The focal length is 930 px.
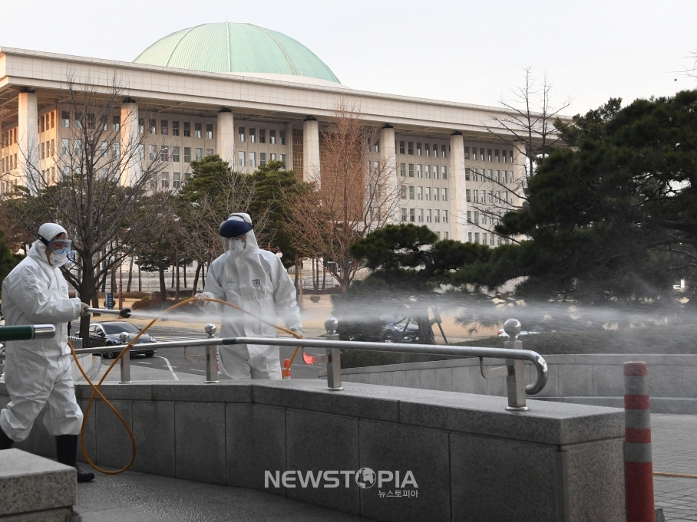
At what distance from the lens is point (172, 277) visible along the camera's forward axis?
69.0m

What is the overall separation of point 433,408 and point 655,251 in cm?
1237

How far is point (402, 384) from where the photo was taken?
14366 millimetres

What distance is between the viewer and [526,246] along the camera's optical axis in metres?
15.4

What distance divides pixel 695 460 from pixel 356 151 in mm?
30599

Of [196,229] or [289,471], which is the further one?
[196,229]

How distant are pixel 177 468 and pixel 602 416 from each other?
3684 mm

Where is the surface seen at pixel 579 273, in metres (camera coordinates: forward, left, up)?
(15.26, -3.79, -0.20)

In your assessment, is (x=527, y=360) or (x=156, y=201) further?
(x=156, y=201)

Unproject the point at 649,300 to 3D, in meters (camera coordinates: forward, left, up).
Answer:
(15.14, -4.91, -0.65)

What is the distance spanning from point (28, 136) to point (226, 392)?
63.8m

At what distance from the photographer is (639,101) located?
611 inches

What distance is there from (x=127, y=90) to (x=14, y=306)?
69146 millimetres

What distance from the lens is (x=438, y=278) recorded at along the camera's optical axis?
18.2m

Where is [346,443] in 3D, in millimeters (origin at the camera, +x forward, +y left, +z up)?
(5297, 11, -1045)

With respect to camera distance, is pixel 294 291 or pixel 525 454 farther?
pixel 294 291

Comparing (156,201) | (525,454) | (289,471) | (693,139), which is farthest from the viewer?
(156,201)

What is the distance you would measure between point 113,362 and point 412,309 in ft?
37.7

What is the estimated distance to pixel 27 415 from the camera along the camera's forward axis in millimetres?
6359

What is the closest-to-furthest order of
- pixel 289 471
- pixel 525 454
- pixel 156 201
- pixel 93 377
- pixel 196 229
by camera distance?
pixel 525 454
pixel 289 471
pixel 93 377
pixel 156 201
pixel 196 229

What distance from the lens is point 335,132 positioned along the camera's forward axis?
3803 cm

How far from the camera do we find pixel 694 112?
14.8 metres

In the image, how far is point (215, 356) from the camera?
685 centimetres
